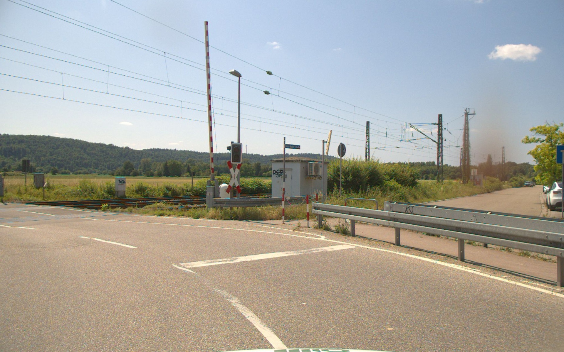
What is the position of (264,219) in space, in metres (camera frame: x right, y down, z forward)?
(-0.82, 1.65, 17.59)

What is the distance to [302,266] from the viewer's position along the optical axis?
7.95 meters

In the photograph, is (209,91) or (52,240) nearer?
(52,240)

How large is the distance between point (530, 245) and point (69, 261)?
7.81 meters

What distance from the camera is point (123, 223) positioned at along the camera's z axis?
53.9 ft

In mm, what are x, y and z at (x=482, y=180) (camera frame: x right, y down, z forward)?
(29993, 1058, 72522)

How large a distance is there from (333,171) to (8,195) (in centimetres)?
1968

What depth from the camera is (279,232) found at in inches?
516

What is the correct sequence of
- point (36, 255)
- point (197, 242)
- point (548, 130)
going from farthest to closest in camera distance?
point (548, 130), point (197, 242), point (36, 255)

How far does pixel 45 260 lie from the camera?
8.79 m

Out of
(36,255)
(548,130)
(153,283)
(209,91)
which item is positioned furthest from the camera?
(548,130)

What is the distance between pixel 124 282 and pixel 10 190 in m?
30.3

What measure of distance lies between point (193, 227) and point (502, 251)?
356 inches

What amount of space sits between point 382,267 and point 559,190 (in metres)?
22.7

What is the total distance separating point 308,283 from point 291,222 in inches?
366

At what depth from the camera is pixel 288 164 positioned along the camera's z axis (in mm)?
23037

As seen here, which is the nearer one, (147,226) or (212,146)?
(147,226)

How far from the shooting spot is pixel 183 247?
10410 millimetres

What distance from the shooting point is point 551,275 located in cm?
718

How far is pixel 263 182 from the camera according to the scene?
5262cm

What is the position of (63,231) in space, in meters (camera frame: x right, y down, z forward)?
(-6.58, 1.62, 13.95)

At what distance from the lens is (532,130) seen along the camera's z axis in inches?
1535
